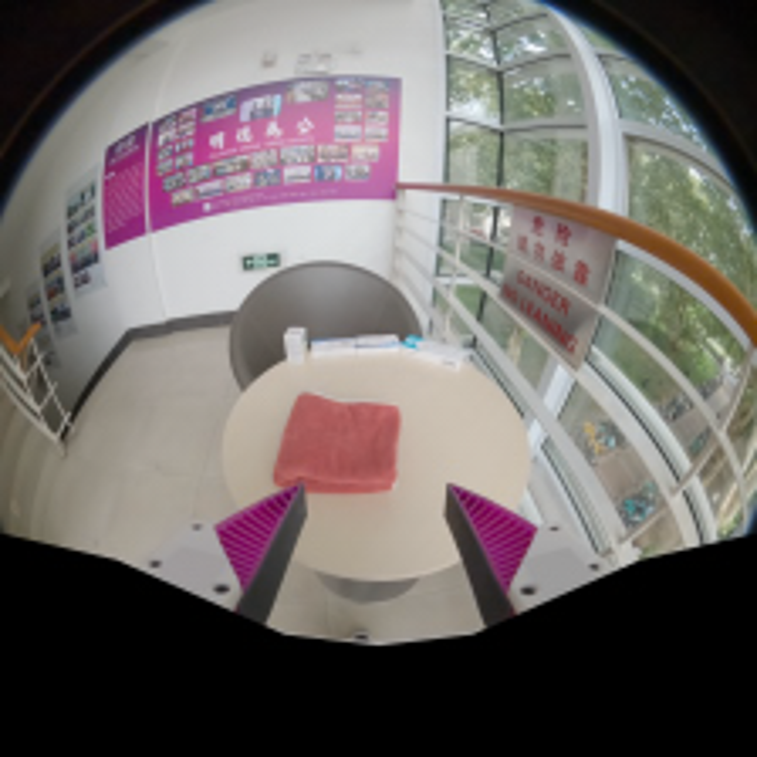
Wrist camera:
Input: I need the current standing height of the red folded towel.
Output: It's 4.8 cm tall.
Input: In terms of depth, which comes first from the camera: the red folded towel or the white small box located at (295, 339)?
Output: The closer one is the red folded towel.
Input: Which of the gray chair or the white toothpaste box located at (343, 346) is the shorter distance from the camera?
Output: The white toothpaste box, it seems.
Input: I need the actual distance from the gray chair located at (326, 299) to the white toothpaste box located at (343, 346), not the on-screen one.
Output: 64.7 cm or so.
